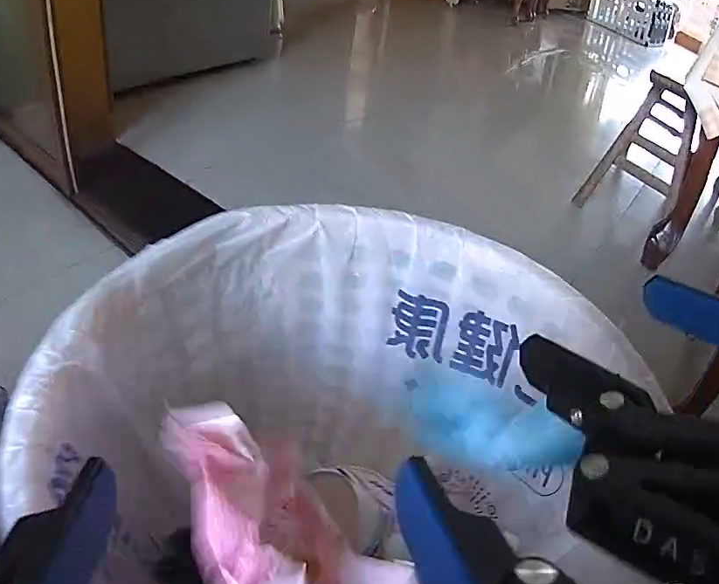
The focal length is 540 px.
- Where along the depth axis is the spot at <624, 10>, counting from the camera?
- 160.6in
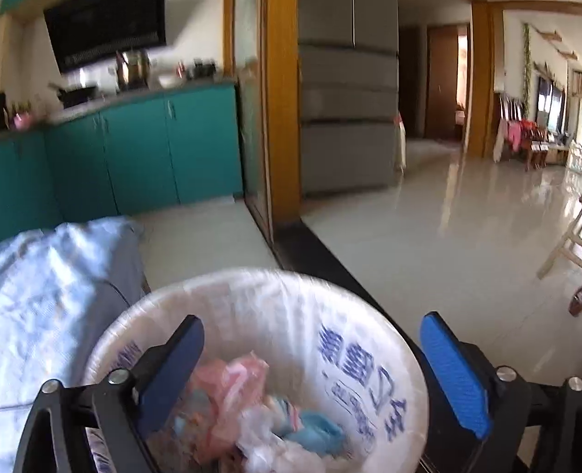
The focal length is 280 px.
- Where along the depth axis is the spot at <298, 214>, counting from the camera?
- 58.7in
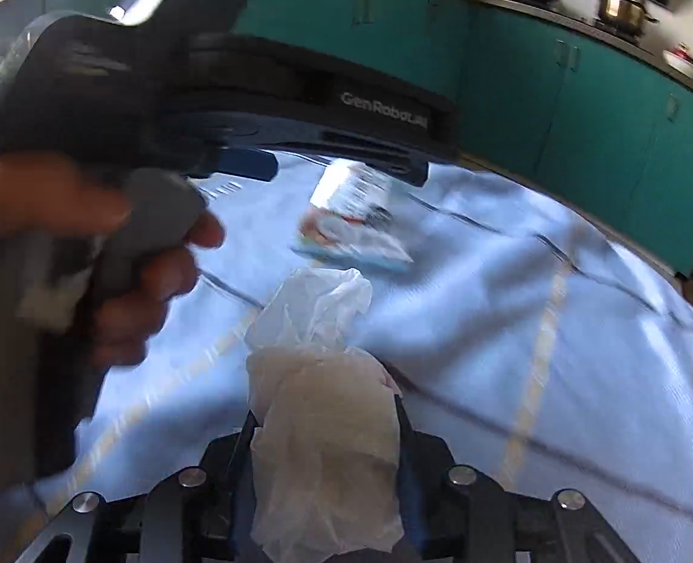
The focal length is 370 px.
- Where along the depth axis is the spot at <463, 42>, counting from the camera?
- 48.8in
